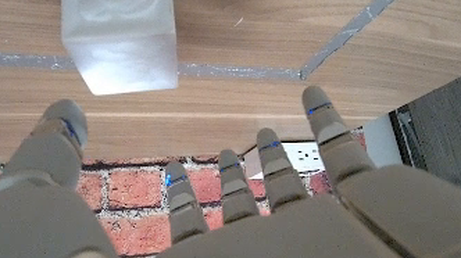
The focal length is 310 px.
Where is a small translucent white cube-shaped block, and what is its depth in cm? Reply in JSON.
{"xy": [118, 21], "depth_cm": 13.9}
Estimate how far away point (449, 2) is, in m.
0.236
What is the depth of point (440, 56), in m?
0.314
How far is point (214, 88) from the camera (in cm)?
31.6
